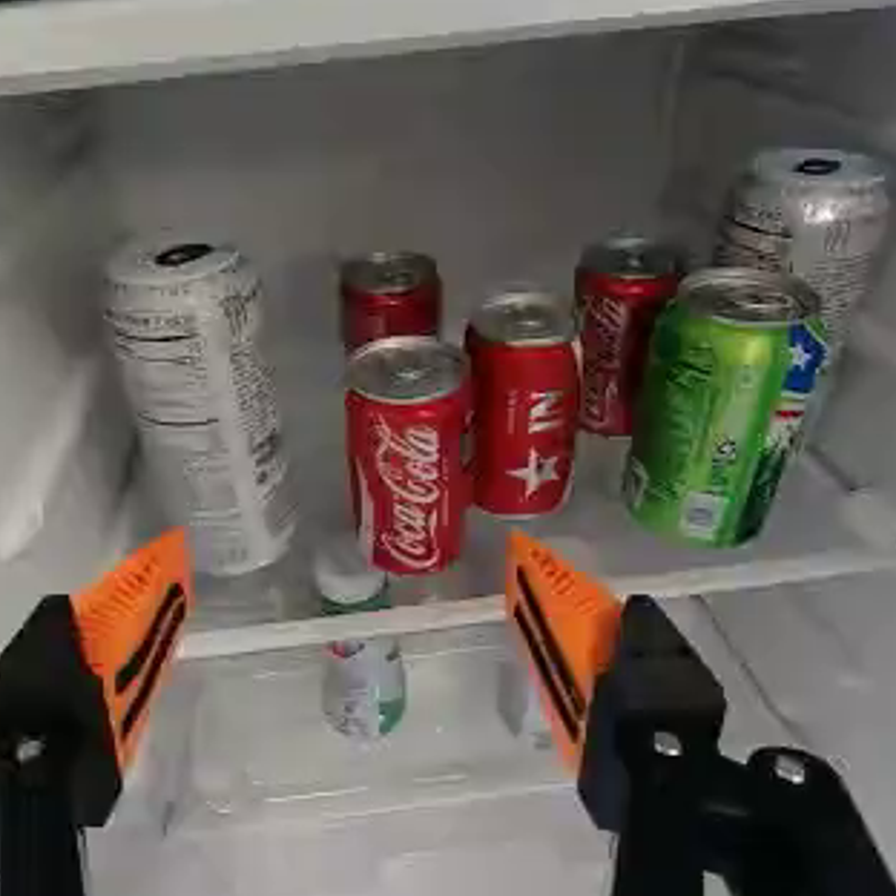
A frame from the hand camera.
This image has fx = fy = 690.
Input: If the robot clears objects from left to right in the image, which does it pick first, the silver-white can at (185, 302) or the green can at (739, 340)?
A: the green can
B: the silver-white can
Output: B
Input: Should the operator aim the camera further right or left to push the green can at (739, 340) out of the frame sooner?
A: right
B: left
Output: B
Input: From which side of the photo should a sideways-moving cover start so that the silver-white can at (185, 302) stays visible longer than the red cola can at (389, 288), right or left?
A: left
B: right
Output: B
